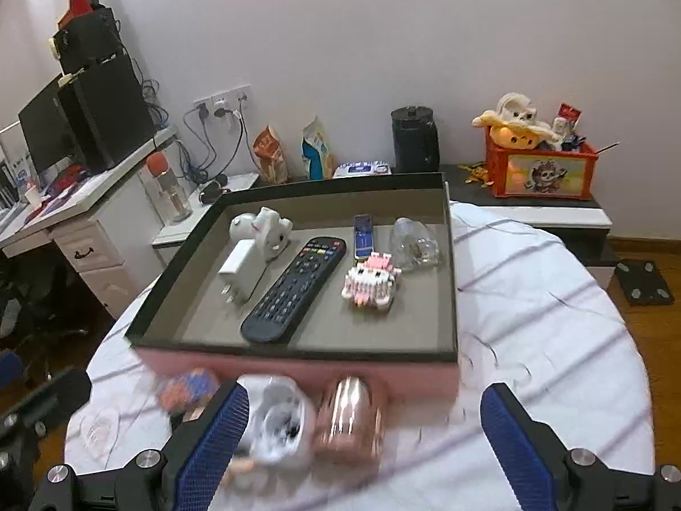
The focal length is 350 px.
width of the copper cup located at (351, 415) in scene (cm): 4.3
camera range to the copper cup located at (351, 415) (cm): 21.0
